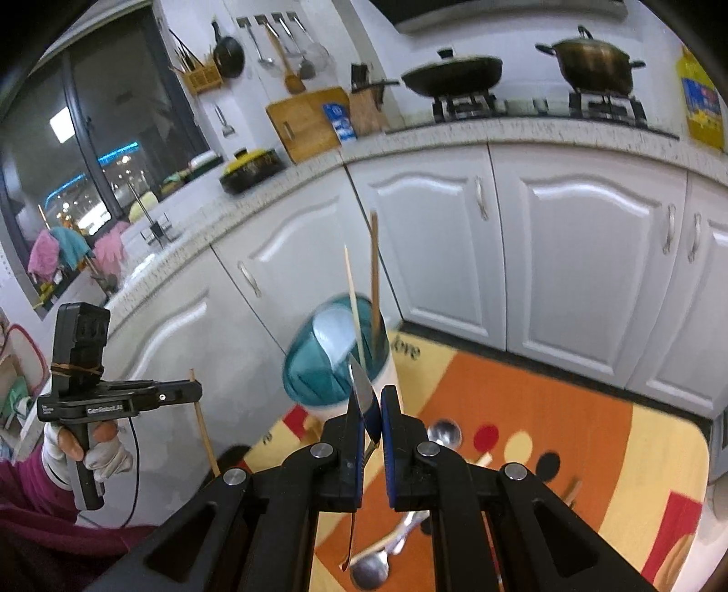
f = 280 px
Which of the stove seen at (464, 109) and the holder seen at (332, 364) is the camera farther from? That's the stove.
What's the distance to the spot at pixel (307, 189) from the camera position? Somewhere near 0.703 metres.
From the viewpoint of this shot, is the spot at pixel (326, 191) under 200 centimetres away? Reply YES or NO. YES
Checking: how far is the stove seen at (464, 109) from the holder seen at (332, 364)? It's about 0.828 metres.
